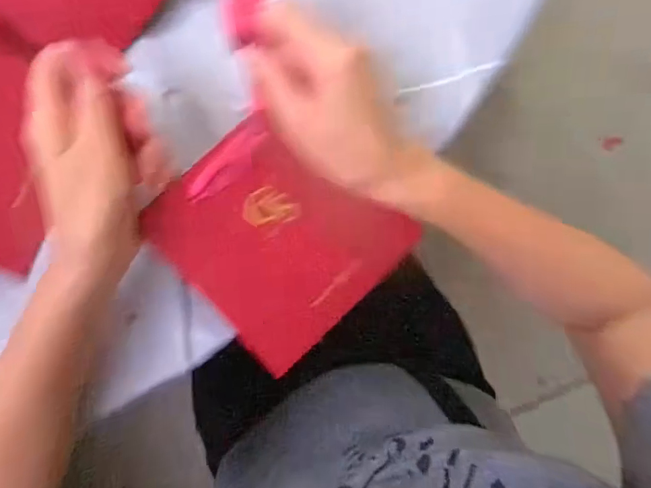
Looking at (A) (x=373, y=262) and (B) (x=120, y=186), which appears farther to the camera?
(A) (x=373, y=262)

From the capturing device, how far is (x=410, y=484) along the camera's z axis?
0.281 meters

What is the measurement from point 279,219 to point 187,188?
6.2 cm

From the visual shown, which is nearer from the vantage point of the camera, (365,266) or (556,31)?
(365,266)

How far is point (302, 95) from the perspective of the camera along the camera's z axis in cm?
24.8

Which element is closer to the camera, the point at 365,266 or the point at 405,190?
the point at 405,190

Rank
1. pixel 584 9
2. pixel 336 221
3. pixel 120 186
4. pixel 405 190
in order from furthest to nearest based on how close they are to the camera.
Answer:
pixel 584 9, pixel 336 221, pixel 405 190, pixel 120 186

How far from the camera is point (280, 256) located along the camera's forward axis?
0.950ft

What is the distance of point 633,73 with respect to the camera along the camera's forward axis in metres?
1.731

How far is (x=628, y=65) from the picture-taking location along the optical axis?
68.50 inches

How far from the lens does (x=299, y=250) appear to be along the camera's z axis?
11.56 inches

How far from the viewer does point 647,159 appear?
5.718 feet

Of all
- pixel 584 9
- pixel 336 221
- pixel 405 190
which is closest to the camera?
pixel 405 190

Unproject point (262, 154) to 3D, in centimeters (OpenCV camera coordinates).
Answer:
(-4.0, -5.6, 27.6)

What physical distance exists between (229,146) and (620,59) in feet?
6.358

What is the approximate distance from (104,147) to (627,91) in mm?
2017

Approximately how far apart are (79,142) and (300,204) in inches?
5.31

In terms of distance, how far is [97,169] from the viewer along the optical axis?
223mm

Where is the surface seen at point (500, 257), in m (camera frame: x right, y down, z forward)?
(0.114, 0.009, 0.312)

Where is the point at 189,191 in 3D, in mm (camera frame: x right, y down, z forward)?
(-82, -31, 258)

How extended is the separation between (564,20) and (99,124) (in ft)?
6.310

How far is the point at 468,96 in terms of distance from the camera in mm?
336

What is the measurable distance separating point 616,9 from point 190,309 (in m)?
1.934
